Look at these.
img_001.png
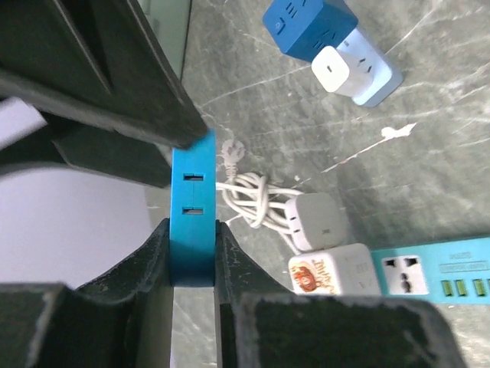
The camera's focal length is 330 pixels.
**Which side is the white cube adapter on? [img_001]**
right

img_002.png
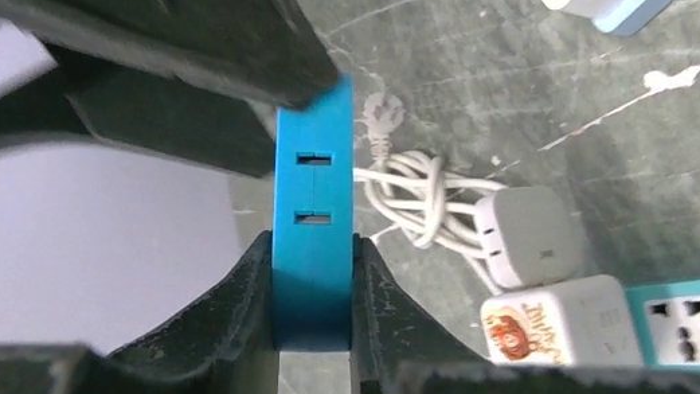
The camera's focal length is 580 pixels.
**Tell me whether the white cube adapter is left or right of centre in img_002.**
right

